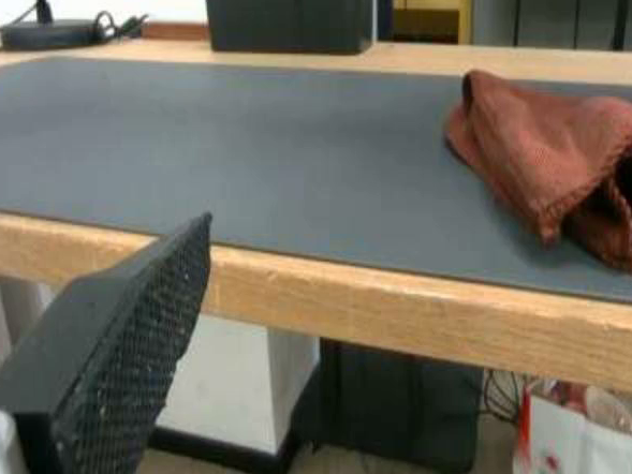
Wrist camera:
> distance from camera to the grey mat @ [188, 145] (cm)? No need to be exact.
Maybe 43 cm.
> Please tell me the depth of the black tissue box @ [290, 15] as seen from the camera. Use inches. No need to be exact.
Close to 29 in.
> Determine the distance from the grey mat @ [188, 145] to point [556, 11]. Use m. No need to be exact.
roughly 2.26 m
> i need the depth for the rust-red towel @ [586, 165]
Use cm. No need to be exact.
The camera is 24 cm from the rust-red towel @ [586, 165].
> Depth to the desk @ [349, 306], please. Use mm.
Somewhere near 268 mm.
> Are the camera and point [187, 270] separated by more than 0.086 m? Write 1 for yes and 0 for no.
1
